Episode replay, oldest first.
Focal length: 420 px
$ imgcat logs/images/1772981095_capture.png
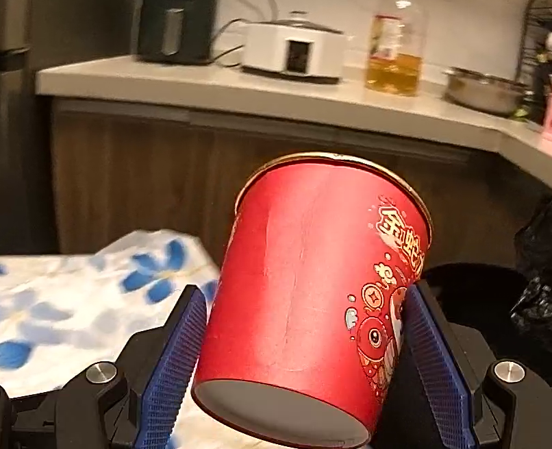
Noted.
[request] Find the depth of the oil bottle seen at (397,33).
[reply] 38.9 inches.
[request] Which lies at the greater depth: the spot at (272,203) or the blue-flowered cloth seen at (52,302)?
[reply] The blue-flowered cloth seen at (52,302).
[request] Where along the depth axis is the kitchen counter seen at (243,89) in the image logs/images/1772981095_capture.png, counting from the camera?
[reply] 29.4 inches.
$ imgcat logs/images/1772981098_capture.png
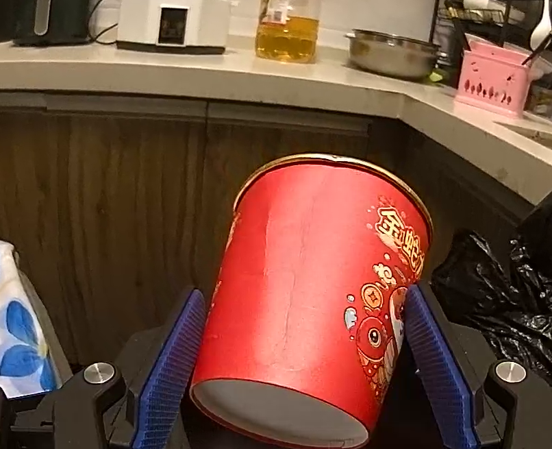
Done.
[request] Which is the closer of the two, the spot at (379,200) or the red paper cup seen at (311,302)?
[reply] The red paper cup seen at (311,302).
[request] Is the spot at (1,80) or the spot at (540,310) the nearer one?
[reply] The spot at (540,310).
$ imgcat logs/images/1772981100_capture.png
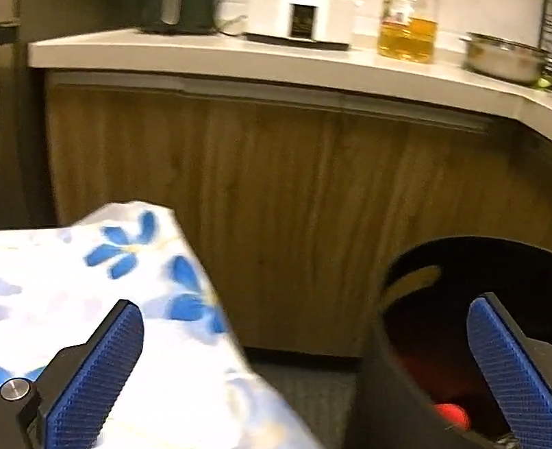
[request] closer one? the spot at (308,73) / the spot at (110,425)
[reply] The spot at (110,425).
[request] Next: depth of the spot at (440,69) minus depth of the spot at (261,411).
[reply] 22.8 inches.
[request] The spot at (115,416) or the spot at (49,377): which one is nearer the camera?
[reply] The spot at (49,377).
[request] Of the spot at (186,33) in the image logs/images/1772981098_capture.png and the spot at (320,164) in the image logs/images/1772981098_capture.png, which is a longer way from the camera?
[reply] The spot at (186,33) in the image logs/images/1772981098_capture.png.
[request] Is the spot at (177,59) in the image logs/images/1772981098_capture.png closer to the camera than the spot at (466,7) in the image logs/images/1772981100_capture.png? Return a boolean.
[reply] True
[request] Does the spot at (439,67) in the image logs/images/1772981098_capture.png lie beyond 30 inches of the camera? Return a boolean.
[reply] True
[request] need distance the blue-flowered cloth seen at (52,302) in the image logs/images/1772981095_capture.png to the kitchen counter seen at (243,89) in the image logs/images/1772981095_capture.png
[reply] 20.8 inches.
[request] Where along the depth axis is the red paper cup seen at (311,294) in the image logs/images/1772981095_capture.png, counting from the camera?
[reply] 4.2 inches.
